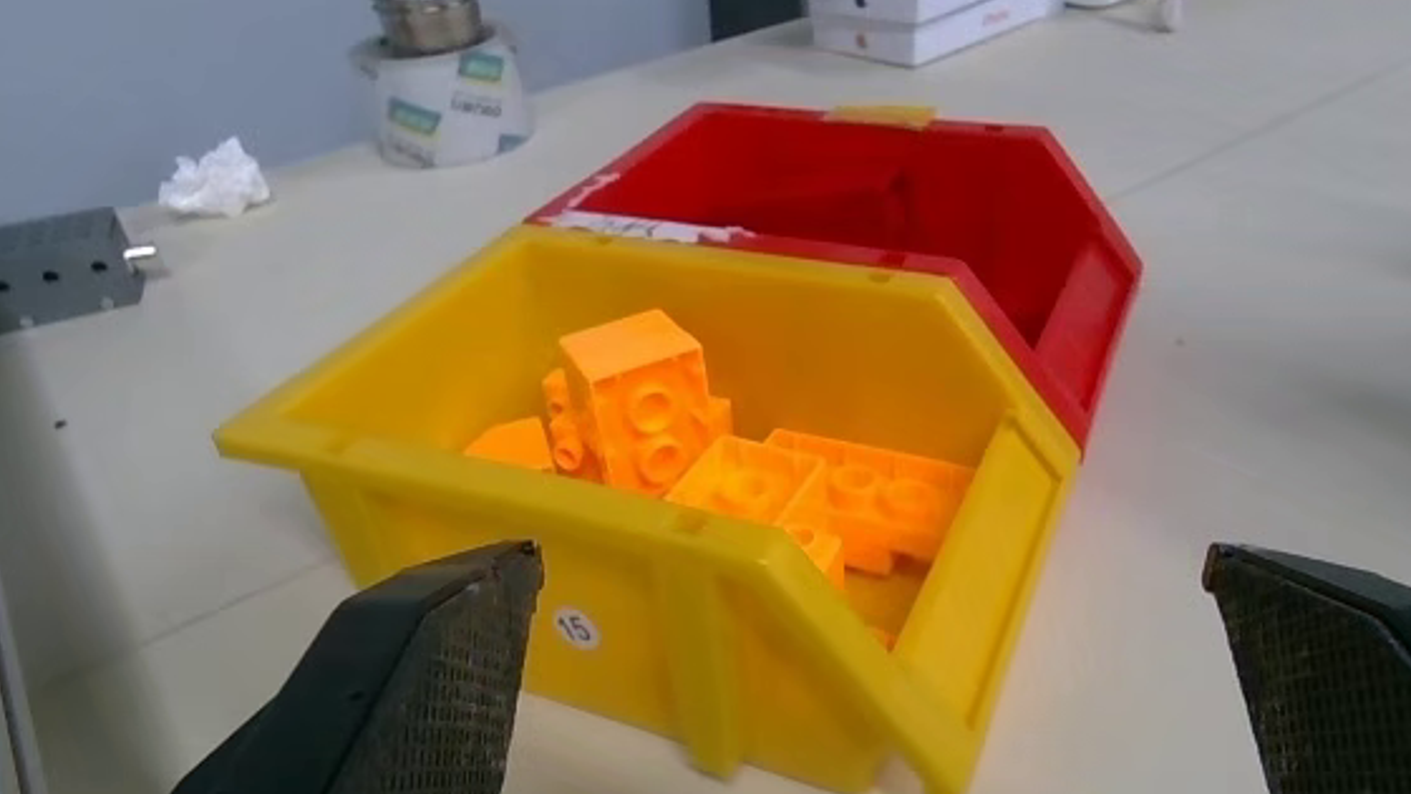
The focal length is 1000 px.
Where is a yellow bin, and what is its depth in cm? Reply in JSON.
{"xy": [691, 626], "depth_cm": 19.2}
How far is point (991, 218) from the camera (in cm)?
34.7
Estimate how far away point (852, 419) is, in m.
0.28
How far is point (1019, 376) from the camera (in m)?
0.26
